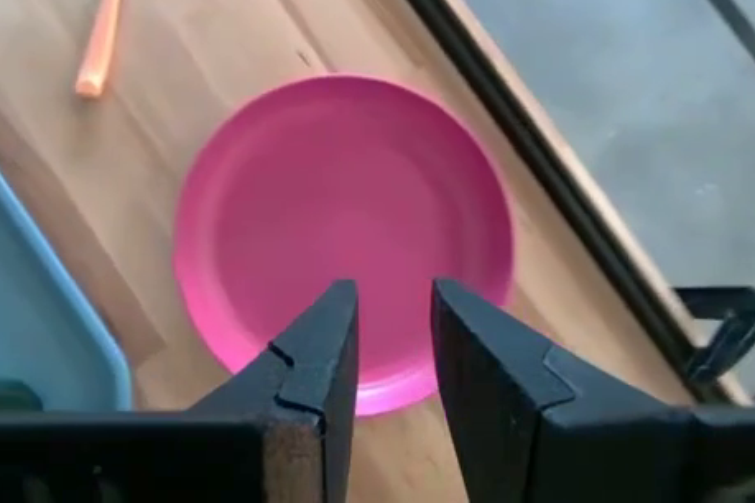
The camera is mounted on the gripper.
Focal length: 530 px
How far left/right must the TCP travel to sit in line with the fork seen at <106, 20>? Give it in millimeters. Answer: Just about 205 millimeters to the left.
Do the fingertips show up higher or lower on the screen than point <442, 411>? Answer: The fingertips are higher in the photo.
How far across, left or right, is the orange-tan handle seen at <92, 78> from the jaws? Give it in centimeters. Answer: My estimate is 20.9 centimeters to the left.
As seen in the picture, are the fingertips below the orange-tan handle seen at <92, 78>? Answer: Yes.
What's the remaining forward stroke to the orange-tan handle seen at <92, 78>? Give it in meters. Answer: I'd say 0.321 meters.
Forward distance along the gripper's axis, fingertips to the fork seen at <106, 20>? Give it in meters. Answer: Approximately 0.352 meters.
